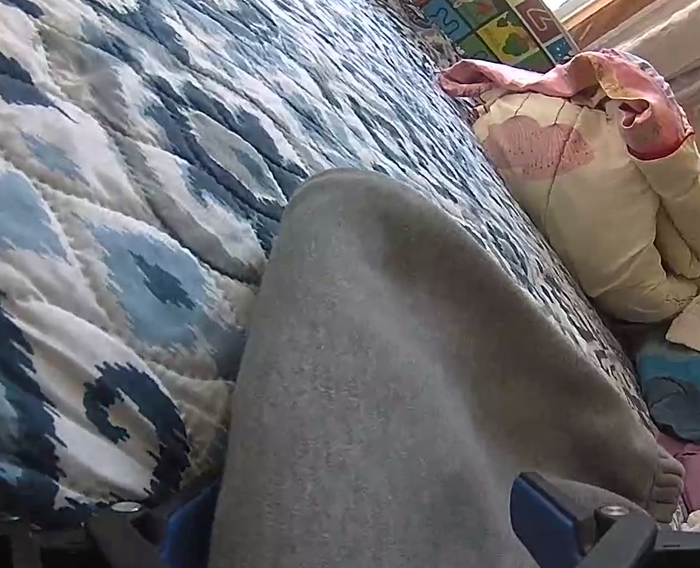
Query: Distance of the blue-and-white quilt at pixel column 1, row 173 from the lens (inches)?
Result: about 5.0 inches
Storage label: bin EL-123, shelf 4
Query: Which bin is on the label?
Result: The label says bin EL-123.
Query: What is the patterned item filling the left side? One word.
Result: Quilt
Query: Depth-wise, which is further back, point column 516, row 183 or point column 396, row 146?
Result: point column 516, row 183
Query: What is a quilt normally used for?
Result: It is normally used to keep someone warm in bed.
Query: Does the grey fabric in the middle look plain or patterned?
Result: Plain, with a soft, fuzzy texture
